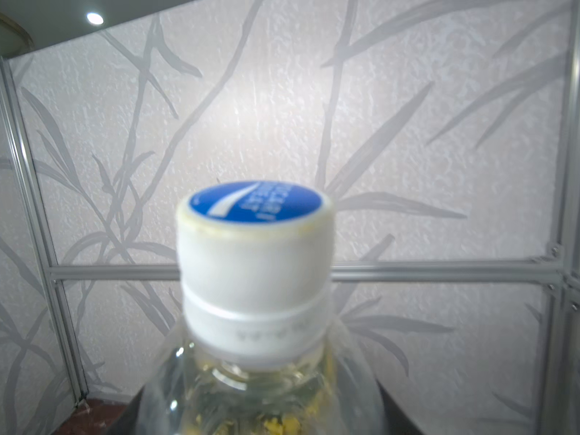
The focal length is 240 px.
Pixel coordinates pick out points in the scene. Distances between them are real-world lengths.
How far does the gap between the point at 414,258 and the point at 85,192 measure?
0.831m

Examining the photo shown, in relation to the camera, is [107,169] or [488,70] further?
[107,169]

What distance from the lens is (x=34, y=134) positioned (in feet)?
1.942

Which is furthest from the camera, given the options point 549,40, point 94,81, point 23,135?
point 23,135

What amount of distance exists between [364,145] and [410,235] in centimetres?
19.8

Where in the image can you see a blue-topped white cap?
(254, 256)

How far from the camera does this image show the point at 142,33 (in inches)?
20.45

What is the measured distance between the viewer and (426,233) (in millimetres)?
534

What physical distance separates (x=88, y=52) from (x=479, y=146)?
0.870m

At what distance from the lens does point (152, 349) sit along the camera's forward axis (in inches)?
26.42

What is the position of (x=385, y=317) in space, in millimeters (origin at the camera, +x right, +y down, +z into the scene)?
(207, 208, 576)

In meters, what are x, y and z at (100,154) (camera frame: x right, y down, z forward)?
(-0.496, -0.155, 0.581)

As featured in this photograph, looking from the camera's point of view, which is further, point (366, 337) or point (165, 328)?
point (165, 328)

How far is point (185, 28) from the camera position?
0.508 m

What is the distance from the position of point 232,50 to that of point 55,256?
743mm

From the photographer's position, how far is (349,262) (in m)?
0.555

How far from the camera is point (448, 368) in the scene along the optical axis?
57.8cm

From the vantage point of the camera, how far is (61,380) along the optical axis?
670mm
